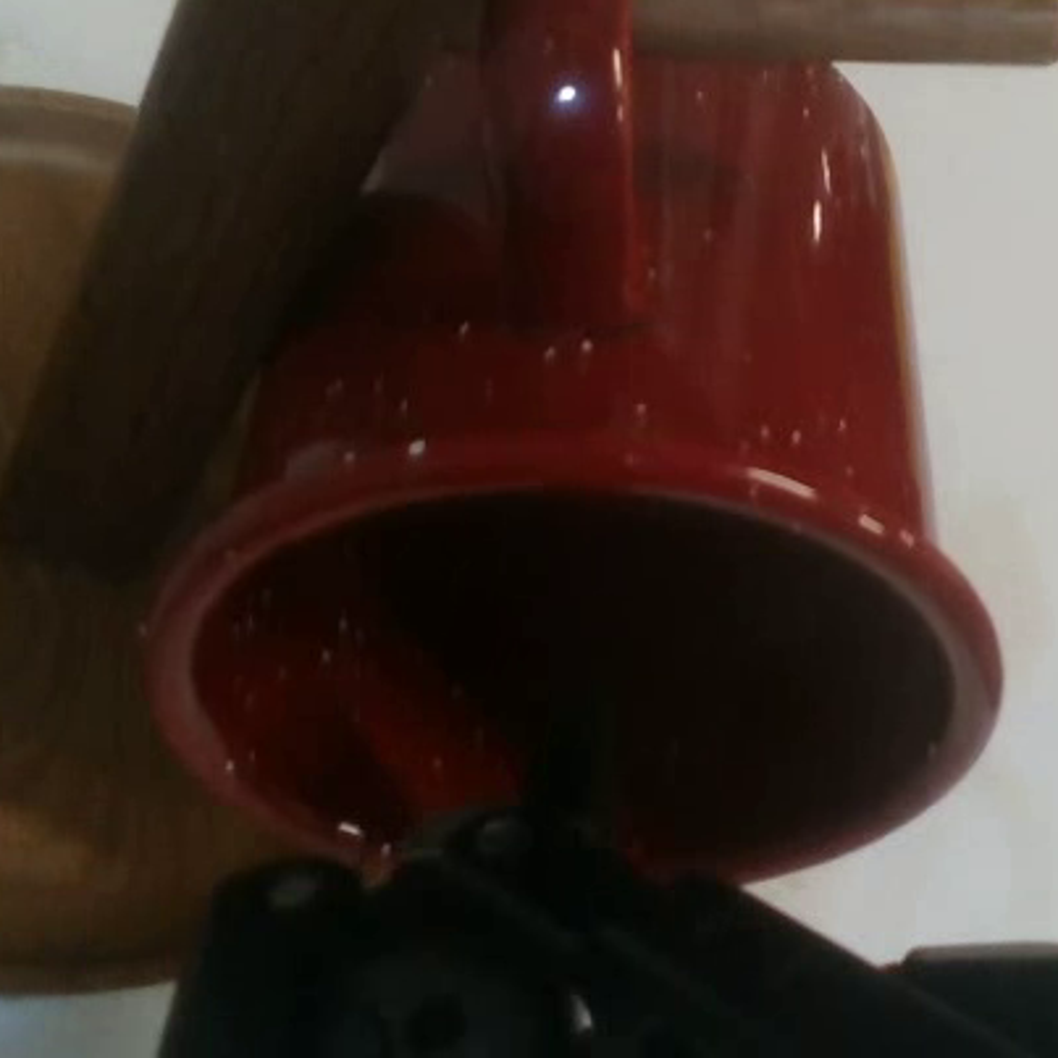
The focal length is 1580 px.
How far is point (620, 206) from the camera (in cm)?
15.4
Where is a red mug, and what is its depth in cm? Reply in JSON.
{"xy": [584, 465], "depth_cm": 15.1}
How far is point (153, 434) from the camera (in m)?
0.210
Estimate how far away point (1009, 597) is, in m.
0.352
